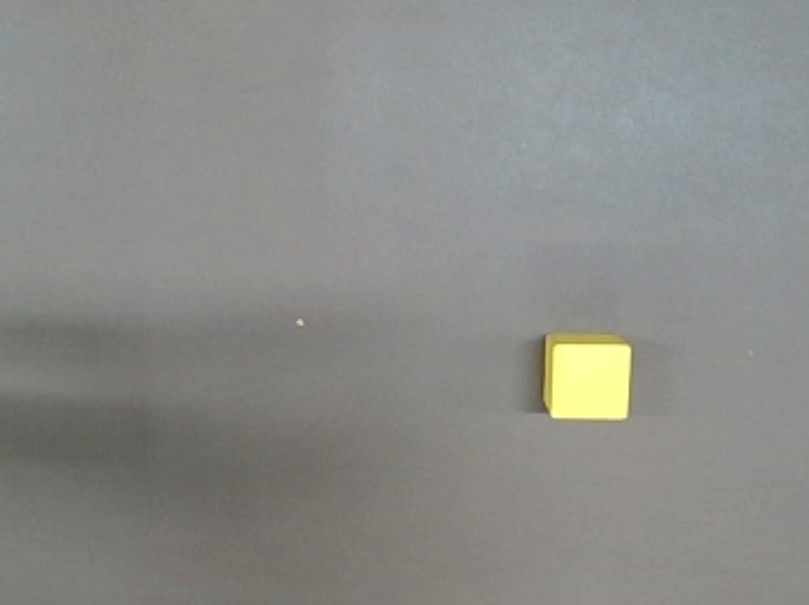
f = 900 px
Any idea how wide the block is?
Options: 0.119 m | 0.253 m | 0.056 m | 0.026 m
Answer:
0.056 m
The block is how far from the camera?
Options: 0.573 m | 0.966 m | 2.749 m | 1.630 m
Answer:
0.573 m
